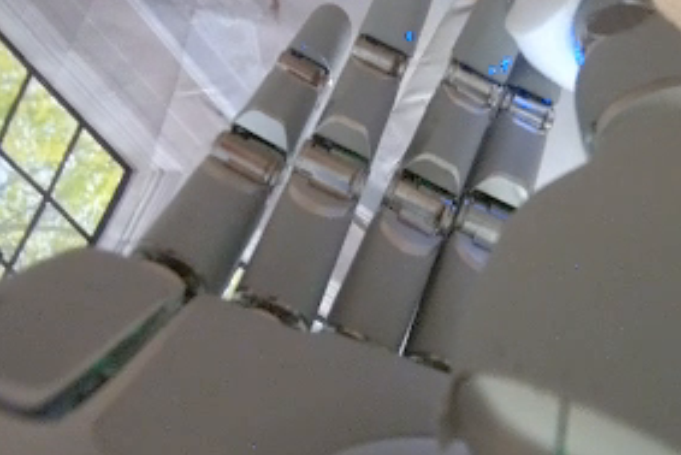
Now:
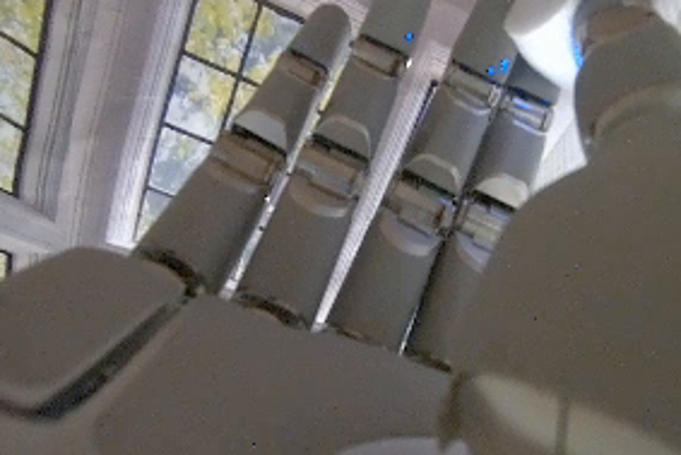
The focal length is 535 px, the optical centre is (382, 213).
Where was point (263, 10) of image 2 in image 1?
hidden
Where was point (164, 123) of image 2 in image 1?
hidden
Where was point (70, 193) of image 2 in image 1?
hidden
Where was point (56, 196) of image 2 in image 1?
hidden
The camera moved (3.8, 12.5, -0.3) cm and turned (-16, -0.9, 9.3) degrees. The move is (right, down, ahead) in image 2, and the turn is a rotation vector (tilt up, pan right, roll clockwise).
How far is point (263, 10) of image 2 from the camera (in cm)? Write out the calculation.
Match in image 1: hidden, so can't triangulate
Estimated depth ~ 48.8 cm
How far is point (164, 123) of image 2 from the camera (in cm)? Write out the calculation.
Match in image 1: hidden, so can't triangulate
Estimated depth ~ 52.0 cm
